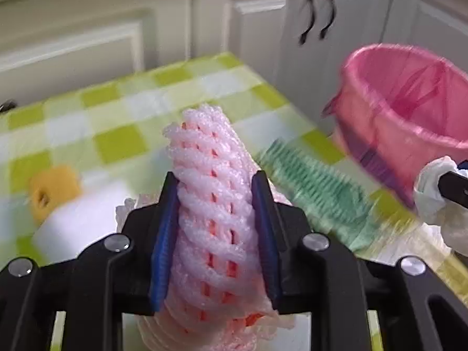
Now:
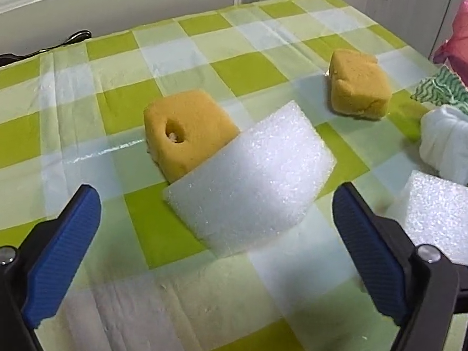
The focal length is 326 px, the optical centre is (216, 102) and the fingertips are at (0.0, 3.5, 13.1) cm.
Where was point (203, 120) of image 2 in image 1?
[62, 190]
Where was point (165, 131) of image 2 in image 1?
[38, 196]
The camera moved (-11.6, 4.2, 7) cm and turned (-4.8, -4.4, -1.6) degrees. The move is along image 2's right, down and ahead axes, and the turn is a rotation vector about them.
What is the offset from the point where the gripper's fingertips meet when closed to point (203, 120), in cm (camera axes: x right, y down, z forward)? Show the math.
Match in image 1: (62, 190)
Lens distortion: too large to triangulate
Depth ~ 21.7 cm
Right of the camera = (x - centre x) * depth / focal length = (203 - 216) * 21.7 / 326 = -0.9 cm
Down from the camera = (y - centre y) * depth / focal length = (120 - 102) * 21.7 / 326 = 1.2 cm
From the fingertips = (right, down, depth) - fingertips = (-0.9, 1.2, 21.7) - (0.0, 3.5, 13.1) = (-0.9, -2.3, 8.6) cm
Would closing now pinch that exact spot? no
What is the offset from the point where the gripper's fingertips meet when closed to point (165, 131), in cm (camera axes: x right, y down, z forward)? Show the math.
Match in image 1: (38, 196)
Lens distortion: too large to triangulate
Depth ~ 21.1 cm
Right of the camera = (x - centre x) * depth / focal length = (165 - 216) * 21.1 / 326 = -3.3 cm
Down from the camera = (y - centre y) * depth / focal length = (131 - 102) * 21.1 / 326 = 1.9 cm
From the fingertips = (right, down, depth) - fingertips = (-3.3, 1.9, 21.1) - (0.0, 3.5, 13.1) = (-3.3, -1.6, 8.0) cm
Would closing now pinch that exact spot? no
